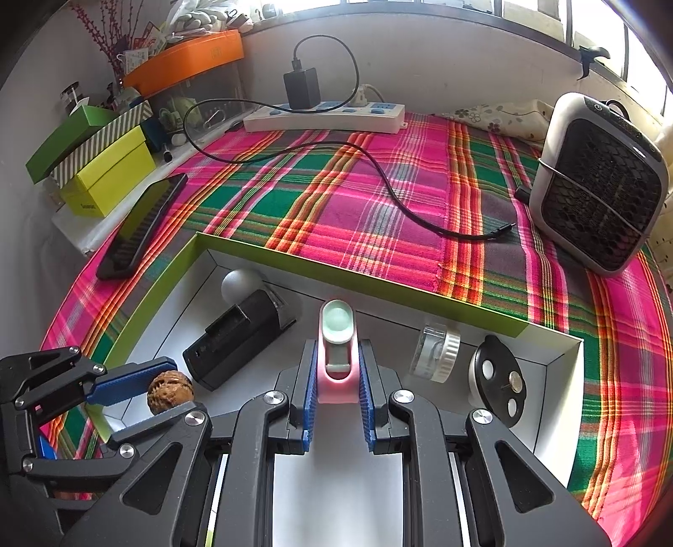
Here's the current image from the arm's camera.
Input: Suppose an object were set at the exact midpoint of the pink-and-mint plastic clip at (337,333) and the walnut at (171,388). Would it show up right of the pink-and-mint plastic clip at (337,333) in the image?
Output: No.
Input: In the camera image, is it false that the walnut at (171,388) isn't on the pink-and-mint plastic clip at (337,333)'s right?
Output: No.
